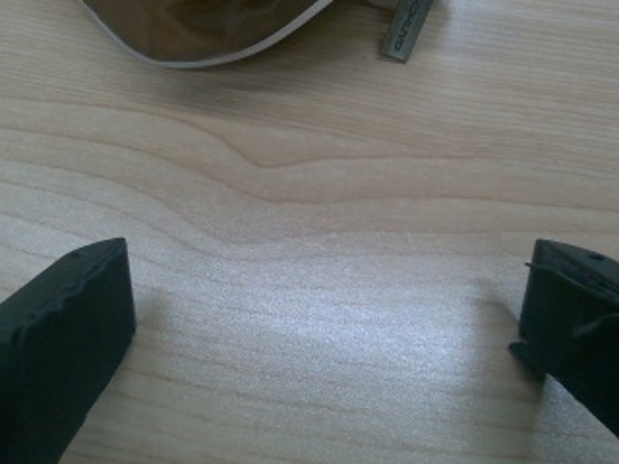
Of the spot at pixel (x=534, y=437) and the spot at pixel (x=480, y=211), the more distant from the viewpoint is the spot at pixel (x=480, y=211).
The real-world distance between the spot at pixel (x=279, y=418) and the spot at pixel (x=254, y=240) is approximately 0.043 m.
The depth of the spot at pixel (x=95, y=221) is 0.110 m.
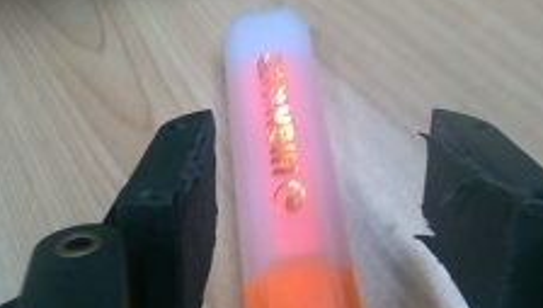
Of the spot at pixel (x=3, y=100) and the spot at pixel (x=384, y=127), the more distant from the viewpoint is the spot at pixel (x=3, y=100).
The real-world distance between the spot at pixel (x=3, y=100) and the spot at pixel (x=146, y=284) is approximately 0.120 m.
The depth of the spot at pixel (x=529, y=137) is 0.137 m.
